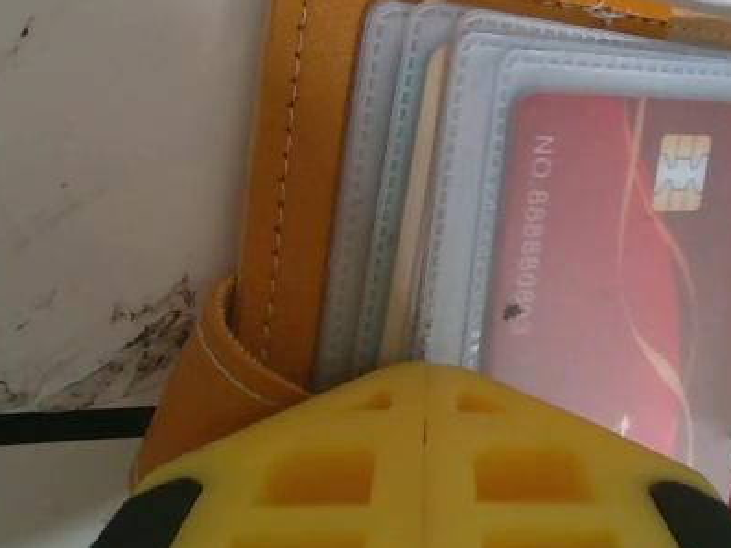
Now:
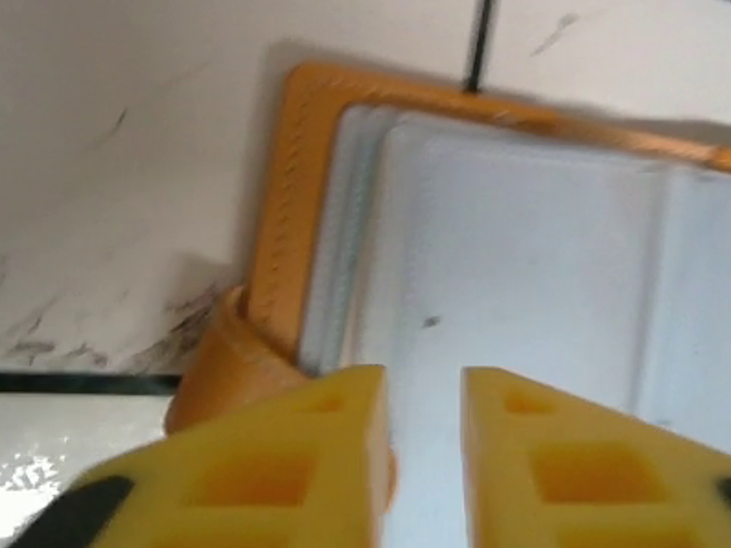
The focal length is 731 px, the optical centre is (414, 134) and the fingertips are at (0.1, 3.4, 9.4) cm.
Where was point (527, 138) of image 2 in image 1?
[640, 44]
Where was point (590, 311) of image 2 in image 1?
[720, 283]
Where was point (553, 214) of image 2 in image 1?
[674, 150]
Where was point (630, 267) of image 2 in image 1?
out of view
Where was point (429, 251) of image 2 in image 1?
[506, 213]
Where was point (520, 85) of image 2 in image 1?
out of view
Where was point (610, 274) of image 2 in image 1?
out of view
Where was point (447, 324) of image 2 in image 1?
[532, 314]
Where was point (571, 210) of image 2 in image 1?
[698, 143]
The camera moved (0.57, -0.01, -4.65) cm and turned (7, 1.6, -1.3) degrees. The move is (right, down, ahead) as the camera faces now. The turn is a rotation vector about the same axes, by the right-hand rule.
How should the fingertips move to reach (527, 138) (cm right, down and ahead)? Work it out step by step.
Same point in image 1: (640, 44)
Lens distortion: small
Without the rotation = (640, 44) rotated by (-7, -1.6, 1.3) degrees = (617, 139)
Parallax in x = 617 - 527 = 90 px
Pixels from centre = 617 - 414 = 203 px
Depth = (focal length * move right - pixels from centre * move ahead) / parallax = (731 * 0.57 - 203 * (-4.65)) / 90 = (416.67 - (-943.95)) / 90 = 1360.62 / 90 = 15.1 cm
Right of the camera = (x - centre x) * depth / focal length = (527 - 414) * 15.1 / 731 = 2.3 cm
Down from the camera = (y - centre y) * depth / focal length = (138 - 134) * 15.1 / 731 = 0.1 cm
Offset = (right, down, depth) - fingertips = (2.3, 0.1, 15.1) - (0.1, 3.4, 9.4) = (2.2, -3.3, 5.7) cm
If I closed now, would that point be between the fingertips? no
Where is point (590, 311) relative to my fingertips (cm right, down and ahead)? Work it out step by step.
Same point in image 1: (720, 283)
Lens distortion: small
Without the rotation = (720, 283) rotated by (-7, -1.6, 1.3) degrees = (702, 384)
Parallax in x = 702 - 590 = 112 px
Pixels from centre = 702 - 414 = 288 px
Depth = (focal length * move right - pixels from centre * move ahead) / parallax = (731 * 0.57 - 288 * (-4.65)) / 112 = (416.67 - (-1339.2)) / 112 = 1755.87 / 112 = 15.7 cm
Right of the camera = (x - centre x) * depth / focal length = (590 - 414) * 15.7 / 731 = 3.8 cm
Down from the camera = (y - centre y) * depth / focal length = (311 - 134) * 15.7 / 731 = 3.8 cm
Offset = (right, down, depth) - fingertips = (3.8, 3.8, 15.7) - (0.1, 3.4, 9.4) = (3.7, 0.4, 6.3) cm
If I closed now, would that point be between the fingertips? no
